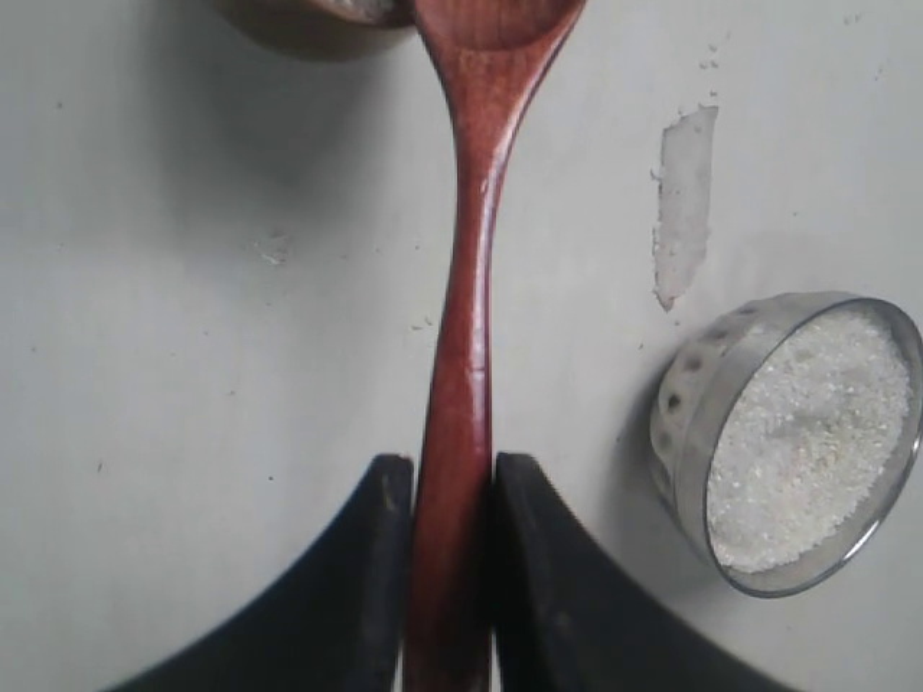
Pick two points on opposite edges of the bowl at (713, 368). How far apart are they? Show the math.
True size ~ 13.5 cm
Opposite edges: (786, 294), (786, 594)
Size in the image = 594 - 294 = 300 px
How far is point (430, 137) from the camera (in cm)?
26.0
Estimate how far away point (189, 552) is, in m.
0.258
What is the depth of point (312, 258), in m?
0.251
